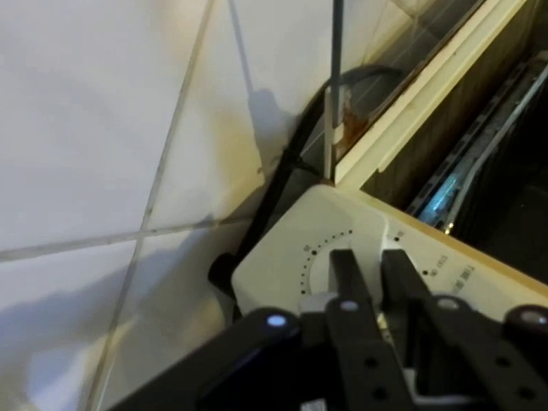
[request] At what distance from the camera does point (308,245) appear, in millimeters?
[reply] 205 millimetres
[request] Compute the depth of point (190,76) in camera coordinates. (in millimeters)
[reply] 159 millimetres
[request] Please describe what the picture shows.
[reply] A dark gripper reaches toward a round dial on a pale appliance panel, with a black cable and a white tiled wall beside it and a dark open compartment on the right.
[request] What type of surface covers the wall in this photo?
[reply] White square tiles.
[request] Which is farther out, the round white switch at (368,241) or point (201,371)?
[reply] the round white switch at (368,241)
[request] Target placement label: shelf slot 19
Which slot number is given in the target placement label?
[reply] The label gives shelf slot 19.
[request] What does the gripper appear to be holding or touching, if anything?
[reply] The gripper's dark fingers are positioned at a round white dial on a pale panel.
